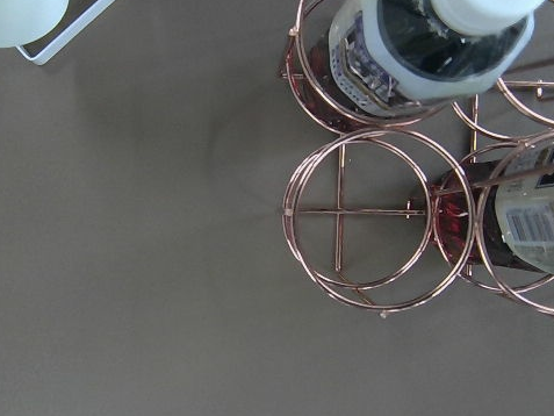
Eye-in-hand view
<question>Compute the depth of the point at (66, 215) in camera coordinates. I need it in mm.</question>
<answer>360 millimeters</answer>
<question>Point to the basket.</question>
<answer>(339, 210)</answer>
